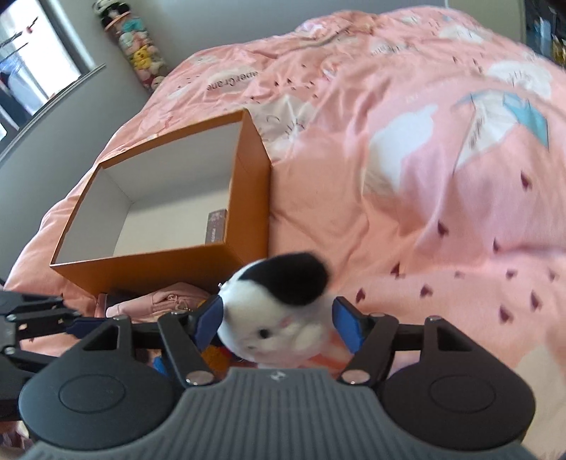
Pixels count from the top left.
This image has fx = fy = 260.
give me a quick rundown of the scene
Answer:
A black gripper is reaching over a bed with pink patterned bedding, with a blurry black-and-white plush near its jaws. An open box with orange-brown sides sits on the bed behind the plush, and other items are partly hidden around the gripper. There's a grey wall at the back and a colourful toy at the top left.
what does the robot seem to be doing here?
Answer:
It looks like it's picking up a soft toy, possibly to put it in the box.
How far is pixel [499, 179] from me, looking through this camera?
Answer:
154 mm
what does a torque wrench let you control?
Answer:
How tightly a bolt or nut is turned
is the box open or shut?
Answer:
It's open, with its pale inside showing.
